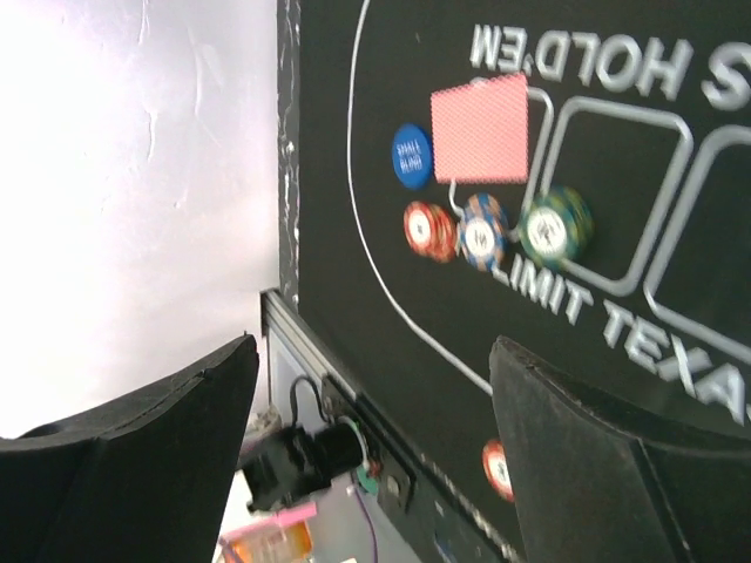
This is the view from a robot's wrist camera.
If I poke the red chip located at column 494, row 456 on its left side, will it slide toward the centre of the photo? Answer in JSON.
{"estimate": "no"}
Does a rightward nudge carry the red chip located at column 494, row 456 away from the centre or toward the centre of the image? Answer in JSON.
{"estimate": "away from the centre"}
